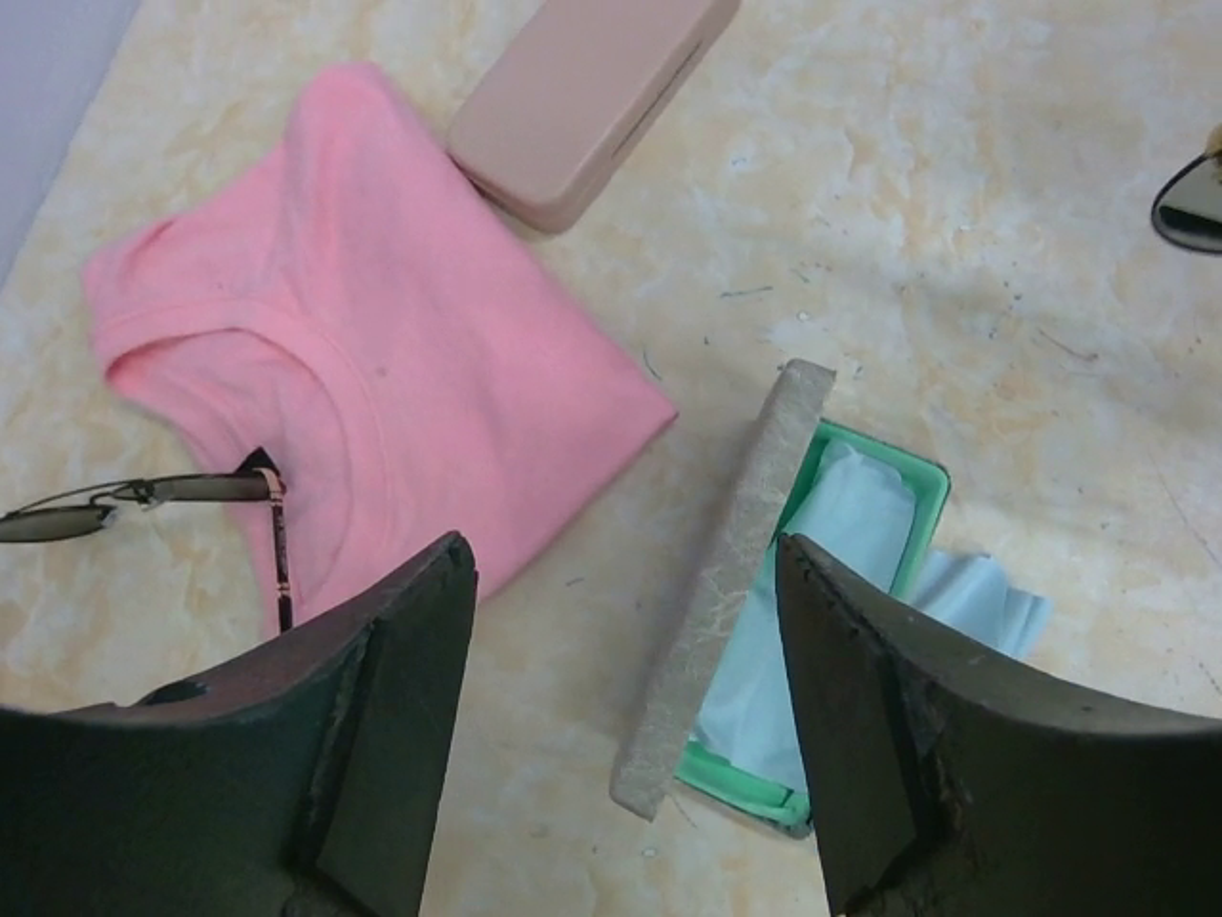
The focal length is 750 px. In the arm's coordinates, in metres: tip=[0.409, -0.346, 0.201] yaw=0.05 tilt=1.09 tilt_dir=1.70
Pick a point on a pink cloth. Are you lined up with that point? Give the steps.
Pink cloth: pixel (340, 316)
Spot straight below the gripper: (680, 580)
Error right in the image ≈ -0.158 m
Error up in the image ≈ 0.123 m
Image right, in the arm's axes = (cos(yaw), sin(yaw)) = (cos(0.05), sin(0.05)) = (0.999, 0.050)
Image up, in the arm's axes = (-sin(yaw), cos(yaw)) = (-0.050, 0.999)
Move = error right * image right + error up * image up = -0.158 * (0.999, 0.050) + 0.123 * (-0.050, 0.999) = (-0.164, 0.115) m
New position = tip + move = (0.409, -0.346) + (-0.164, 0.115) = (0.245, -0.231) m
Distance to move = sqrt((-0.164)^2 + 0.115^2) = 0.200 m
Lined up (within 0.02 m)? 0.200 >= 0.02, so no
